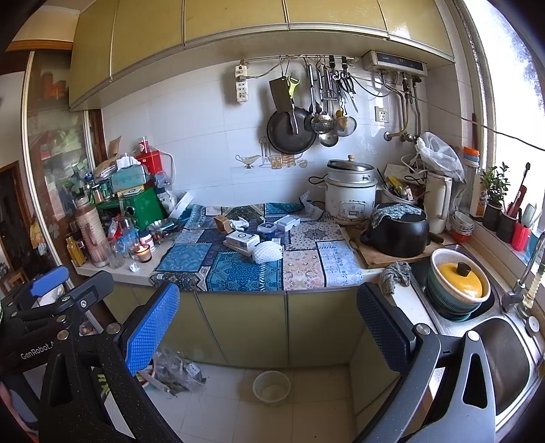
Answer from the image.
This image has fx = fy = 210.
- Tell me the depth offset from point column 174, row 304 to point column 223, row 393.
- 76.2 centimetres.
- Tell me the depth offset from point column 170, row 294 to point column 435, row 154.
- 50.5 centimetres.
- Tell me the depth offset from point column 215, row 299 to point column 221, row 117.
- 22.5 centimetres.
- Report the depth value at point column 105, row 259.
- 75.6 centimetres.
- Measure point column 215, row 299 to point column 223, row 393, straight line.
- 67.1 centimetres.
